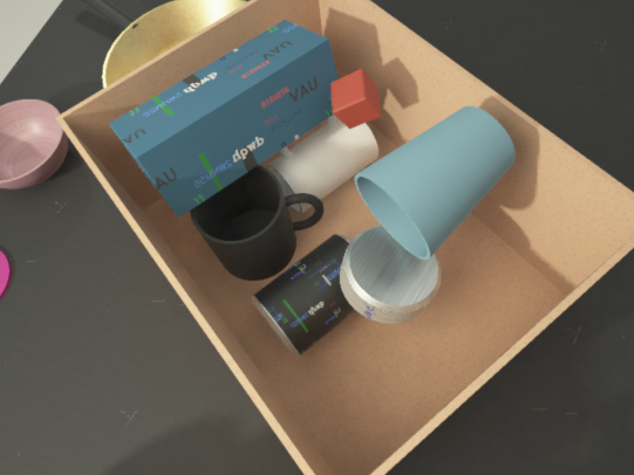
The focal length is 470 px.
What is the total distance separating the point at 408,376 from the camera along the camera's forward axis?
17.99 inches

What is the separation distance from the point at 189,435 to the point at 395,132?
40.1 cm

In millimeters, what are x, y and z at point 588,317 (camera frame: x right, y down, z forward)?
(273, 81, 468)

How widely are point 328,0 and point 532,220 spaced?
31.1 cm

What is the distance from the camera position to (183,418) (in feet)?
1.520

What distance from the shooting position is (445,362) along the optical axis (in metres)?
0.459

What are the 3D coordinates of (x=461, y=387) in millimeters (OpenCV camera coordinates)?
(139, 145, 447)

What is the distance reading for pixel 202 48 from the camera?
1.545 ft

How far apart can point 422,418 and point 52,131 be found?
0.584 m

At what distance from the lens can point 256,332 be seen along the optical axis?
0.492 metres

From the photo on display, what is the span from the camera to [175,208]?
427 mm

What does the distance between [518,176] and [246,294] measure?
0.298 meters

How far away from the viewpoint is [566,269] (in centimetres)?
45.0

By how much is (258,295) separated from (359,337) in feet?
0.380

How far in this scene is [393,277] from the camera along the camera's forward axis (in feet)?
1.285

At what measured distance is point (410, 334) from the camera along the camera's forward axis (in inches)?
18.71

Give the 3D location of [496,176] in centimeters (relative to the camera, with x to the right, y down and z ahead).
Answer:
(13.7, -4.6, 35.8)

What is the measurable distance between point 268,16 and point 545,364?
448mm
